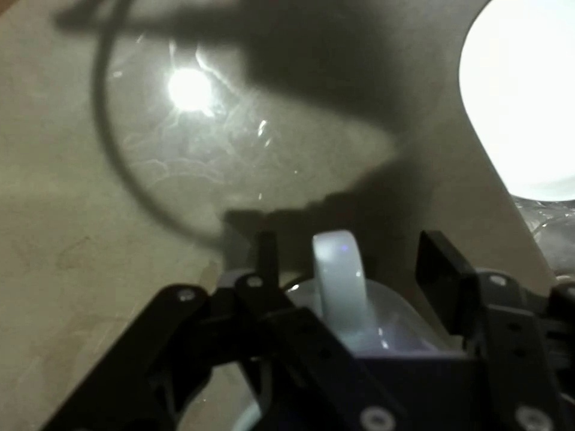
Question: i need the depth for the surface at (227, 197)
I need it in m. Just the number.
Answer: 0.180

Question: Order the surface at (555, 225) and the surface at (32, 397) by distance to the camera: which is closest?
Answer: surface at (32, 397)

Question: Compared with the surface at (71, 353), is the surface at (93, 147) farther from the camera?
Answer: no

Question: What depth would a depth sensor at the camera report for the surface at (50, 213), in m? Just the number.
Answer: 0.179

Question: What is the depth value of the surface at (218, 35), in m? Just the number.
Answer: 0.161

Question: How much is the distance from the surface at (555, 225) to the surface at (32, 397), in m? Just the number.
Answer: 0.371

Question: If you measured straight from the surface at (71, 353) to the surface at (50, 213) with a ruler, what would you get, in m? Just the number.
Answer: 0.068

